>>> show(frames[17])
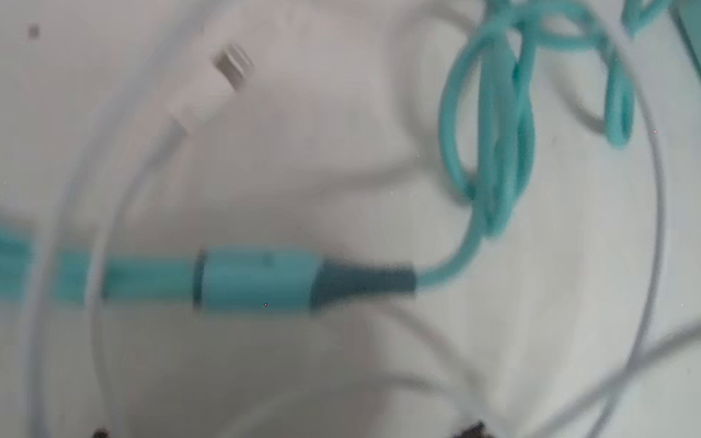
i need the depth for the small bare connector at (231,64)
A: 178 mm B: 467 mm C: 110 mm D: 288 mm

C: 110 mm

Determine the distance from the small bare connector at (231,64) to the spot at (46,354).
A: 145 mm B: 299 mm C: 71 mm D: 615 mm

C: 71 mm

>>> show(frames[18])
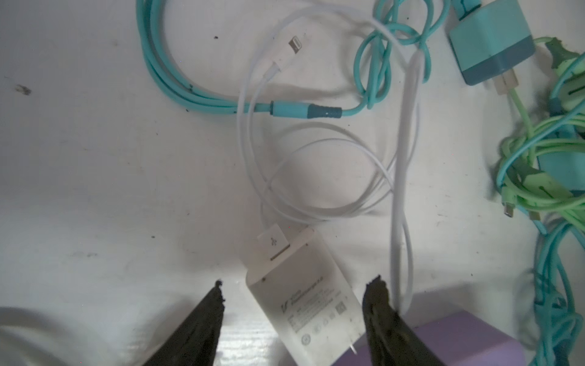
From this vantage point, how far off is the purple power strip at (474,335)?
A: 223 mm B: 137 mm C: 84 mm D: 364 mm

B: 137 mm

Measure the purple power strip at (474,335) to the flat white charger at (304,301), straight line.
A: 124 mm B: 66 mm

A: 124 mm

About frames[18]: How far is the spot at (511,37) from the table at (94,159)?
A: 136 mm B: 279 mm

B: 279 mm

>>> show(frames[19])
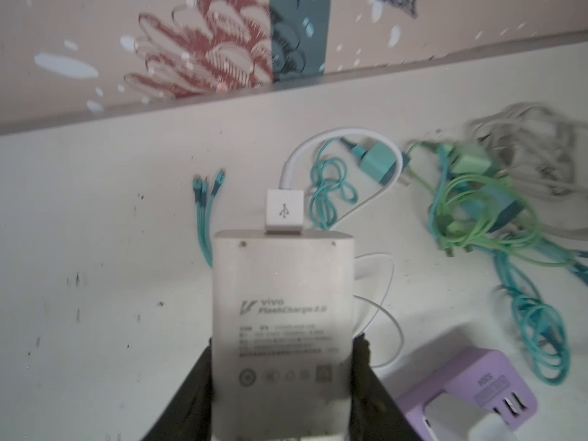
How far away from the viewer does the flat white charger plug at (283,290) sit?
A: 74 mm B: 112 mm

A: 74 mm

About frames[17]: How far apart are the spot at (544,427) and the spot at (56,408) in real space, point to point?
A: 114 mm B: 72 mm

A: 114 mm

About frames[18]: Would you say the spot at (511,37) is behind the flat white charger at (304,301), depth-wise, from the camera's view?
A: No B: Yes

B: Yes

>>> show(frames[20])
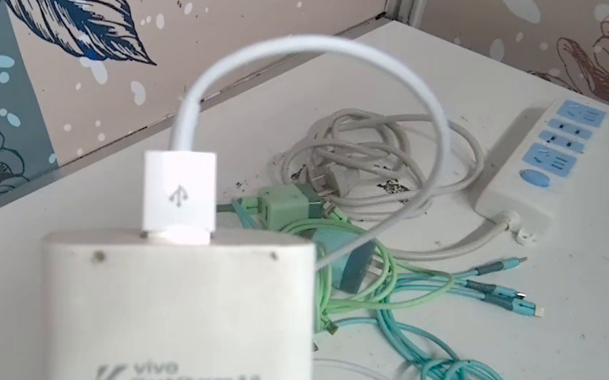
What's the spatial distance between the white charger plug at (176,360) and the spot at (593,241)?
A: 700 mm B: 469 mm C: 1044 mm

B: 469 mm

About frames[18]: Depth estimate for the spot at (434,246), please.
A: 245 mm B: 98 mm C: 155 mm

C: 155 mm

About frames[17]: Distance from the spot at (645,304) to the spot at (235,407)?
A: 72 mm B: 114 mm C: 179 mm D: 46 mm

B: 114 mm

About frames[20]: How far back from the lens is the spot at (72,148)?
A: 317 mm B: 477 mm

B: 477 mm

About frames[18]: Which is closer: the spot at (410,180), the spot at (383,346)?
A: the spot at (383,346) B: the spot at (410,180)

A: the spot at (383,346)

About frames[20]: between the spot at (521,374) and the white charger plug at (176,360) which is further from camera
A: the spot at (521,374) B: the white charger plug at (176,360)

A: the spot at (521,374)

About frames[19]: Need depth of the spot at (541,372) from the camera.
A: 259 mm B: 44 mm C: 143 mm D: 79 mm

A: 259 mm

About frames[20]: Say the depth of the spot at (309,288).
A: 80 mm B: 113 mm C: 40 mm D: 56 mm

A: 80 mm

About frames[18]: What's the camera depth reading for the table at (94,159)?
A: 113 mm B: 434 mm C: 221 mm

A: 113 mm

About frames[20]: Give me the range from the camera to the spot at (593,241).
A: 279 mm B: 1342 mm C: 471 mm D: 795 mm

C: 471 mm

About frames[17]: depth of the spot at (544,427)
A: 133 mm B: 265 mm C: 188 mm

A: 133 mm

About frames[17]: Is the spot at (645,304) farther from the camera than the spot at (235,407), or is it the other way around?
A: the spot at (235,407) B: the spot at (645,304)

B: the spot at (645,304)

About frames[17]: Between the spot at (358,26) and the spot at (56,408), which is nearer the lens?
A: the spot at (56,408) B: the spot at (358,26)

A: the spot at (56,408)

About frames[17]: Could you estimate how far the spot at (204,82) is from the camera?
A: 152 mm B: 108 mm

B: 108 mm

